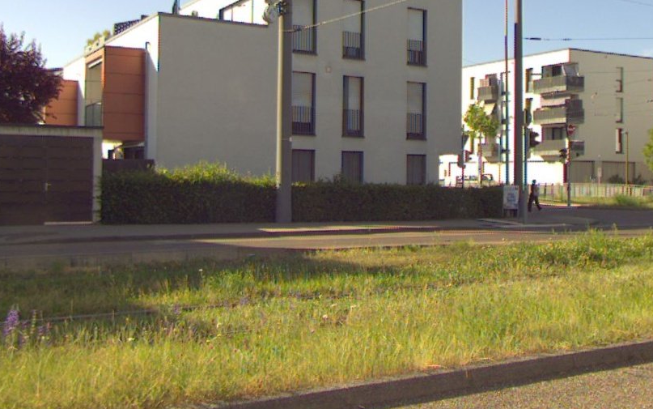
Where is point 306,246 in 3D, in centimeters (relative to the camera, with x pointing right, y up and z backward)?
(-39, -76, -1508)

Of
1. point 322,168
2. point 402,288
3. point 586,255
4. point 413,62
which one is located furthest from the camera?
point 413,62

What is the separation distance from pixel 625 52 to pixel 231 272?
77353mm

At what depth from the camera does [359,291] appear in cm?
984

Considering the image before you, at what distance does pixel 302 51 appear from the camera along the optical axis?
29.6 meters

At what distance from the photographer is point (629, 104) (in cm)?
7982

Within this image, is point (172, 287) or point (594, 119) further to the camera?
point (594, 119)

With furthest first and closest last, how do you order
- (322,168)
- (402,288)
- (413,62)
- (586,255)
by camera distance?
1. (413,62)
2. (322,168)
3. (586,255)
4. (402,288)

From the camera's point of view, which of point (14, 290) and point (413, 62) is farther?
point (413, 62)

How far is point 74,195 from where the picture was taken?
848 inches

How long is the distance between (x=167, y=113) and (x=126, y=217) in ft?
18.1

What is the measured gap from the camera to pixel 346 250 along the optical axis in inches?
575

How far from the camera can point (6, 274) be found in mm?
10648

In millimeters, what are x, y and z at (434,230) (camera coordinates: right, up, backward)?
(2694, -621, -20263)

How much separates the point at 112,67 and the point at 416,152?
1293cm

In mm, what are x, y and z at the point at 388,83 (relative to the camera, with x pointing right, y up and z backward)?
(2485, 4707, -31914)

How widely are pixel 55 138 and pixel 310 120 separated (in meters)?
11.1

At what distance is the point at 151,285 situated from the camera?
10.0 m

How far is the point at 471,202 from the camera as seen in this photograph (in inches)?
1178

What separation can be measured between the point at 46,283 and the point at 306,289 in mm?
3189

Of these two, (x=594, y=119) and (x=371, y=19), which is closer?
(x=371, y=19)

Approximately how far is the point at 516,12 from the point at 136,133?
55.3 feet

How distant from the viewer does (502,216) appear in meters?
27.6
